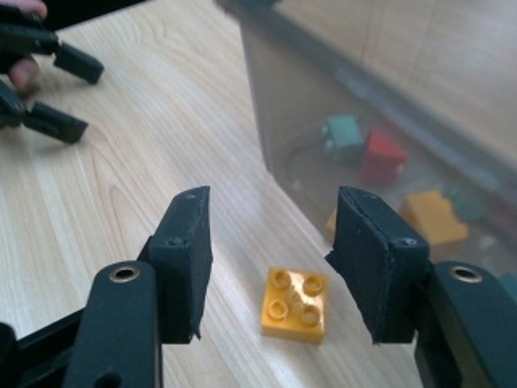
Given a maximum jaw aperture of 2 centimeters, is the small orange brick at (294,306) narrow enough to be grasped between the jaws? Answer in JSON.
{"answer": false}

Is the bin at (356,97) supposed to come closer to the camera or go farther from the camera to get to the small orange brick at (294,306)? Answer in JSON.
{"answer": "farther"}

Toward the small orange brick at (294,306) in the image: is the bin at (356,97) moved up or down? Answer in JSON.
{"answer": "down"}

